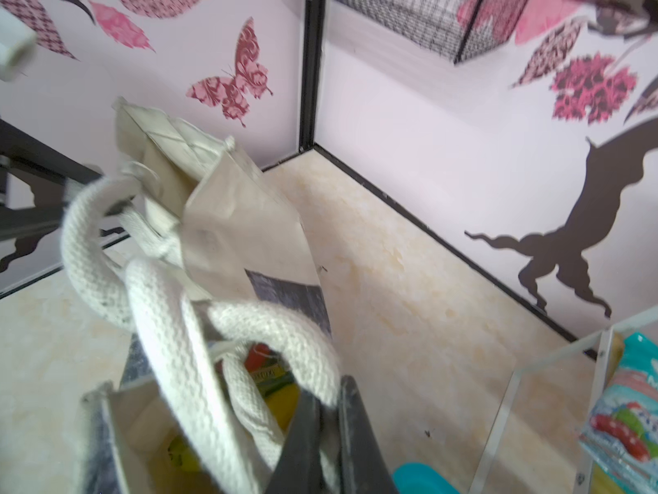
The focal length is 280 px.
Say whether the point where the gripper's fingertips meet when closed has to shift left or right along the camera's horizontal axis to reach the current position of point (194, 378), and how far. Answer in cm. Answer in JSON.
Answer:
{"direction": "left", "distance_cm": 3.7}

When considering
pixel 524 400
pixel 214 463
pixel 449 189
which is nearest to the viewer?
pixel 214 463

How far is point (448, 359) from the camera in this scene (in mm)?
434

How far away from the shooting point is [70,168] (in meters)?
0.186

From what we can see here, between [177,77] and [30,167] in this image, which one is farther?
[177,77]

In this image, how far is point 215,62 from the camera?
484 mm

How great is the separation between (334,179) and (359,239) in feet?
0.574

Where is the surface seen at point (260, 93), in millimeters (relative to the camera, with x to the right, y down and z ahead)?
(-149, -310, 582)

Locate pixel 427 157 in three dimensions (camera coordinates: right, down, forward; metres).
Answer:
(0.198, -0.171, 0.552)

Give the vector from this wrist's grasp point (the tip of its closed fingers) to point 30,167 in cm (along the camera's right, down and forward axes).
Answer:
(-19.5, -9.5, 8.3)

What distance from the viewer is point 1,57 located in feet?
0.551

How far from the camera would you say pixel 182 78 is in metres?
0.460

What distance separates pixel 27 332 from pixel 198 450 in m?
0.483

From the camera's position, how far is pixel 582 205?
1.378 feet

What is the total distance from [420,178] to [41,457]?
2.220 ft

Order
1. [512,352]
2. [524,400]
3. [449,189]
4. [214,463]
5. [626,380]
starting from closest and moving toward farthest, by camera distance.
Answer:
[214,463], [626,380], [524,400], [512,352], [449,189]

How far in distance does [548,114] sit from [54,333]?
755mm

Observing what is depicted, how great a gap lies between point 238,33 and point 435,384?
0.633 meters

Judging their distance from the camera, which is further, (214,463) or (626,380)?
(626,380)

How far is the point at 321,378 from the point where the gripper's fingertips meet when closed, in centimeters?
1.6

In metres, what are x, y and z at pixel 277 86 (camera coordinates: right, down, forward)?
(-0.115, -0.337, 0.604)

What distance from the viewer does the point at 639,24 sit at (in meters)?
0.300

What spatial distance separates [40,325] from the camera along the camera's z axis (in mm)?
389

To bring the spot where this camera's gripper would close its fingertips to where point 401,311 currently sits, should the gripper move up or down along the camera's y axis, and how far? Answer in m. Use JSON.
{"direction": "down", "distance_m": 0.055}

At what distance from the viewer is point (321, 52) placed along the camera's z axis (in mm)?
597

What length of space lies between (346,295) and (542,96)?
0.402 meters

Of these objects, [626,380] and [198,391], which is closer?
[198,391]
